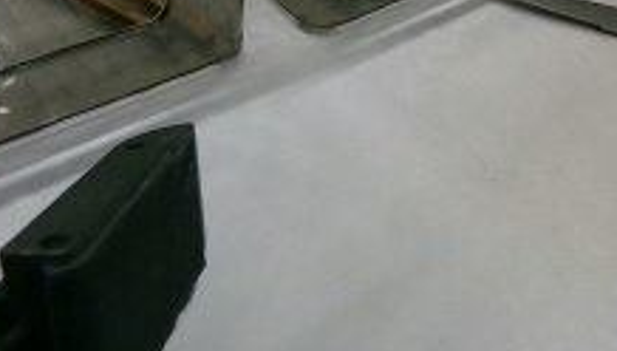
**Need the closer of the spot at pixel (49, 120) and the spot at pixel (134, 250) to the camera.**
the spot at pixel (134, 250)

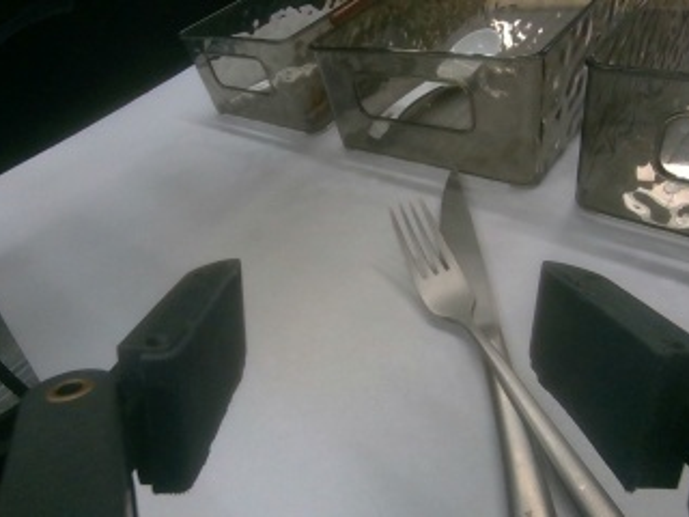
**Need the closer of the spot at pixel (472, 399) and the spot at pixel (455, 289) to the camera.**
the spot at pixel (472, 399)

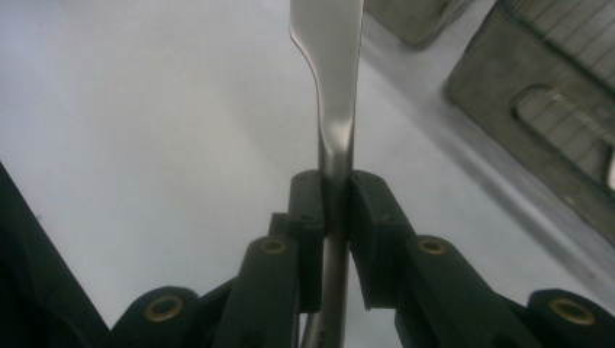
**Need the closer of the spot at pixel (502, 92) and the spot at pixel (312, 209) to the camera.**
the spot at pixel (312, 209)

